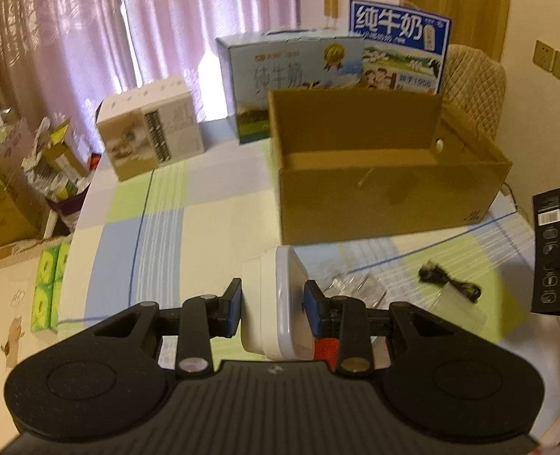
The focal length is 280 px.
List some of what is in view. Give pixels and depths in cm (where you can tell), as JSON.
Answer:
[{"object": "small white square box", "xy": [277, 305], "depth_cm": 12.3}, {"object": "open brown cardboard box", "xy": [376, 209], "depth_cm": 31.8}, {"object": "black cable", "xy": [450, 280]}, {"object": "black shaver box", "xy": [554, 250]}, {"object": "beige carton", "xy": [148, 135], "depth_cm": 42.8}]

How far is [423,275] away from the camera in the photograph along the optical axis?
31.5cm

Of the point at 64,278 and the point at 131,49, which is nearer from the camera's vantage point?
the point at 64,278

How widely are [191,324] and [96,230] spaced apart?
0.41 m

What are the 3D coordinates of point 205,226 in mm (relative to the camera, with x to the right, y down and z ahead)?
(-107, -1, 390)

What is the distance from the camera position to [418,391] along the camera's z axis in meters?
0.05

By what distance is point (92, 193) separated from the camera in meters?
0.45

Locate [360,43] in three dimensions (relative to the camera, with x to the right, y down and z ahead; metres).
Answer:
(0.160, -0.358, 0.437)

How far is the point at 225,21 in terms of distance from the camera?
3.415 ft

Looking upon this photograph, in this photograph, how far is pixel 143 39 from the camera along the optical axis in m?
0.97

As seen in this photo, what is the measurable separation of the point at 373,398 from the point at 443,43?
0.65 m

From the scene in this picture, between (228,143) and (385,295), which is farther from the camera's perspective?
(228,143)

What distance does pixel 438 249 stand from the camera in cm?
35.0

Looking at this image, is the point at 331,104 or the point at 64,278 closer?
the point at 64,278

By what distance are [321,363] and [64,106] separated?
1652 millimetres

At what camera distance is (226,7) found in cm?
98.3

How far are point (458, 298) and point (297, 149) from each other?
36.1cm

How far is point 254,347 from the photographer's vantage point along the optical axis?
122 mm
